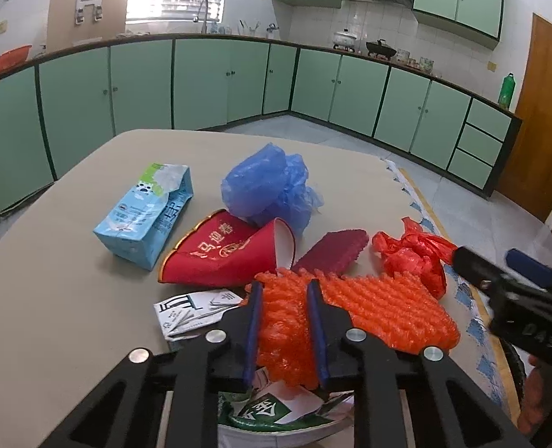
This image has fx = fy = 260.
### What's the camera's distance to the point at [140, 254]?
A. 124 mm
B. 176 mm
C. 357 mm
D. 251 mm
B. 176 mm

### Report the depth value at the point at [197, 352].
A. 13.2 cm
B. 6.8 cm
B. 6.8 cm

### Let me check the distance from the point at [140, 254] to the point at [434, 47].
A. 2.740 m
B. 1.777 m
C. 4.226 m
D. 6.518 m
A. 2.740 m

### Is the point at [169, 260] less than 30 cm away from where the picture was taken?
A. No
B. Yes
B. Yes

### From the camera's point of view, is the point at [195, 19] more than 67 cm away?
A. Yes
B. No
A. Yes

